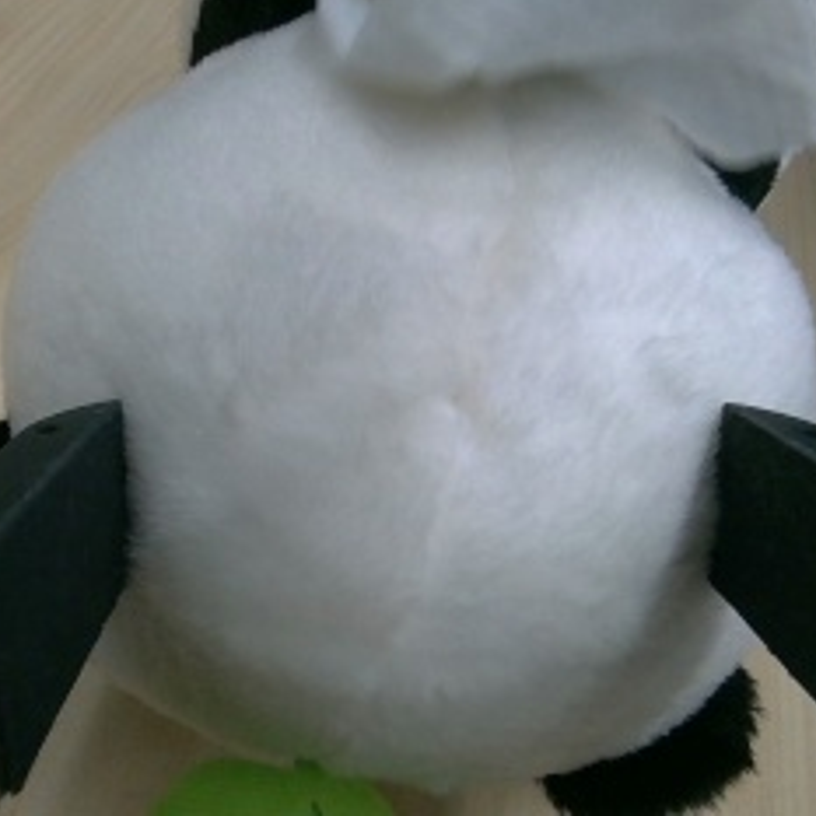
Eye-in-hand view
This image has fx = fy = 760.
required jaw opening for the white plush at pixel column 425, row 299 = 3.4 inches.
camera depth of the white plush at pixel column 425, row 299 = 3.1 inches.
